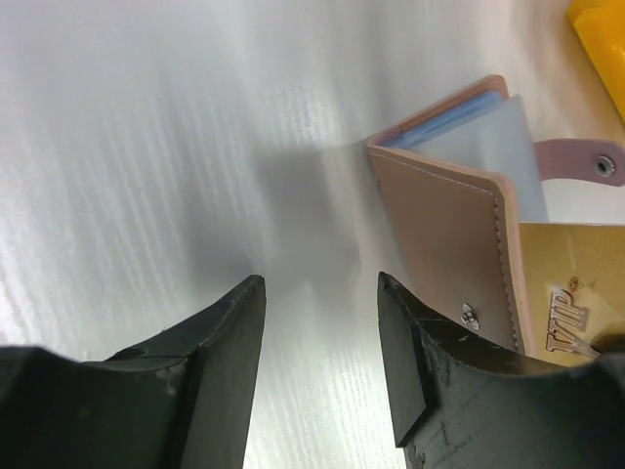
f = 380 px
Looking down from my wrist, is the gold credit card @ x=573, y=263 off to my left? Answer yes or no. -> No.
